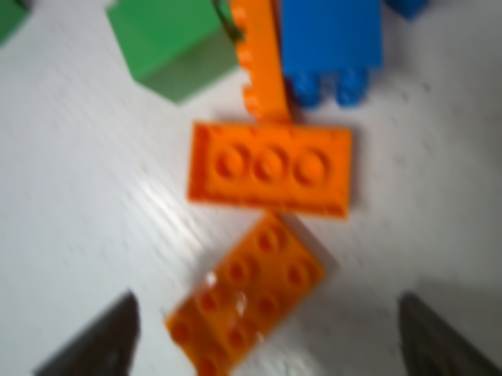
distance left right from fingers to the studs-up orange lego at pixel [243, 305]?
0.9cm left.

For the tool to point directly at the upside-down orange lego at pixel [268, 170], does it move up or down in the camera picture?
Up.

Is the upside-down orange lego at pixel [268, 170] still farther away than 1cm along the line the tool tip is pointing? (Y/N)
Y.

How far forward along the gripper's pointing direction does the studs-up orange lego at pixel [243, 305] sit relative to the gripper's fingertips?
0.6cm.

